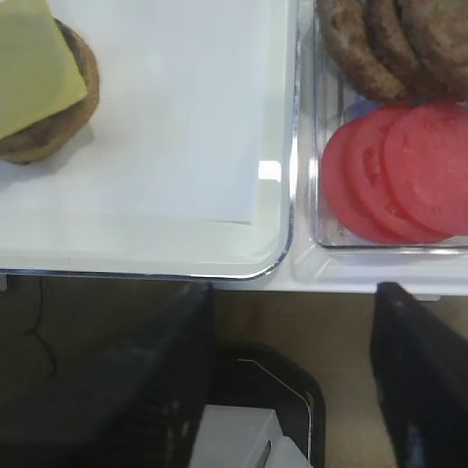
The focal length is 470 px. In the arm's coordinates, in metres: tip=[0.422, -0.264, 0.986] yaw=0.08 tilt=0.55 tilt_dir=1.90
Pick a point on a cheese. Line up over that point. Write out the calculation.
Cheese: at (19, 74)
Where the gripper would land: (332, 303)
Gap right in the image: about -0.173 m
Gap up in the image: about 0.128 m
Image right, in the arm's axes = (cos(yaw), sin(yaw)) = (cos(0.08), sin(0.08)) = (0.997, 0.080)
Image up, in the arm's axes = (-sin(yaw), cos(yaw)) = (-0.080, 0.997)
Move = gap right * image right + gap up * image up = -0.173 * (0.997, 0.080) + 0.128 * (-0.080, 0.997) = (-0.183, 0.114) m
New position = tip + move = (0.422, -0.264) + (-0.183, 0.114) = (0.239, -0.150) m
Length of the move = sqrt((-0.183)^2 + 0.114^2) = 0.216 m
Already lined up (within 0.02 m)? 0.216 >= 0.02, so no
